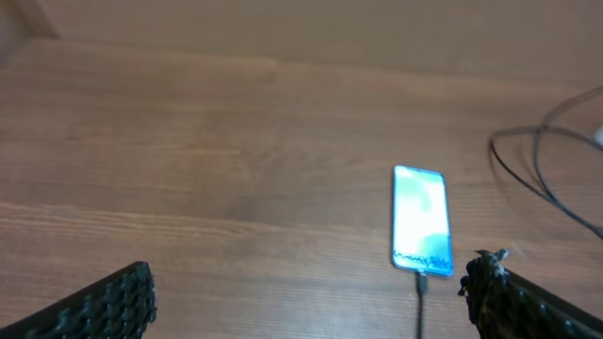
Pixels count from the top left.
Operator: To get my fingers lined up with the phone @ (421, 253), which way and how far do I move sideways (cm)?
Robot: right by 15.2 centimetres
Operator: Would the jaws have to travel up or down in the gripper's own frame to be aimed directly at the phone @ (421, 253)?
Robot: down
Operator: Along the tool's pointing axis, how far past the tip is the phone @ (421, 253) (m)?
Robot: 0.231 metres
